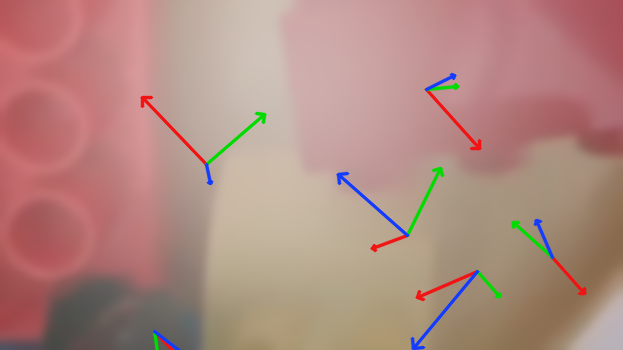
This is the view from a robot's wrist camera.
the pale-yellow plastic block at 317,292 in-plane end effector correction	left 1.2cm, then up 0.2cm
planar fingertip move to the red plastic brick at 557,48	right 1.9cm, then up 3.6cm
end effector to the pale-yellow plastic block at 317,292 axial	0.5cm
